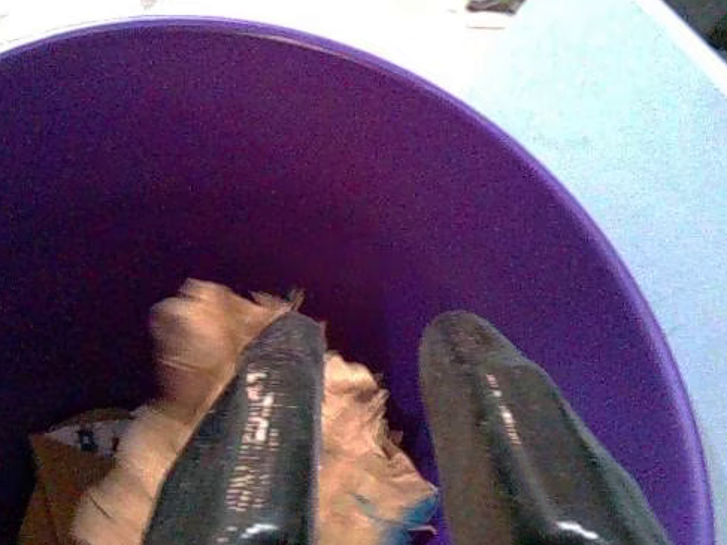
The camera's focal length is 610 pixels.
(1) Compute the depth of the spot at [547, 506] in camera coordinates.
A. 4.1 centimetres B. 6.1 centimetres C. 2.7 centimetres
Solution: B
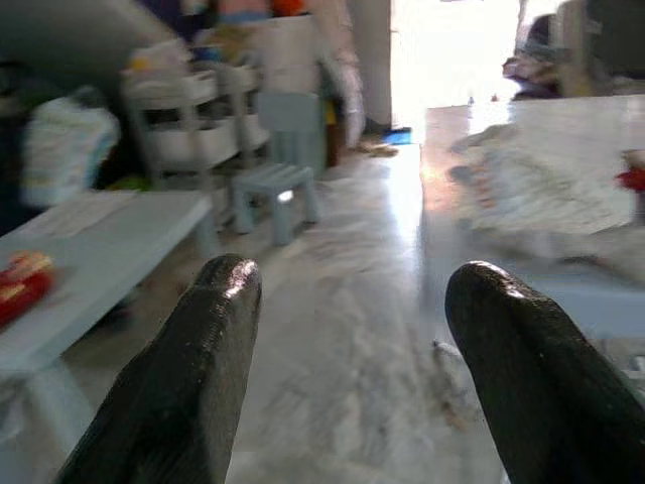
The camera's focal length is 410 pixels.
(2) Compute the depth of the spot at [474, 324] in camera coordinates.
A. 14.6 centimetres B. 23.9 centimetres C. 8.9 centimetres D. 5.4 centimetres
Solution: C
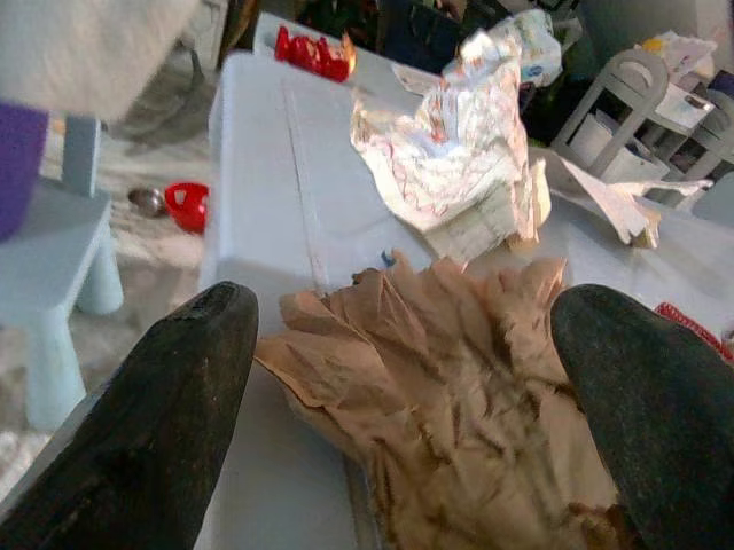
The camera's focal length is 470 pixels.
(3) Compute the depth of the spot at [437, 327] in camera coordinates.
A. 7.6 centimetres B. 4.4 centimetres C. 13.1 centimetres D. 22.6 centimetres
Solution: C
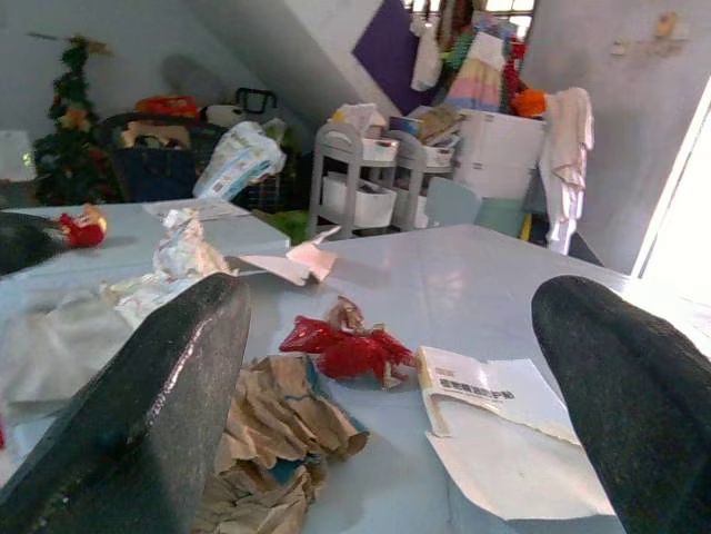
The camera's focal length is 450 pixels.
(4) Compute the depth of the spot at [617, 328] in camera coordinates.
A. 7.5 centimetres B. 14.6 centimetres
Solution: A
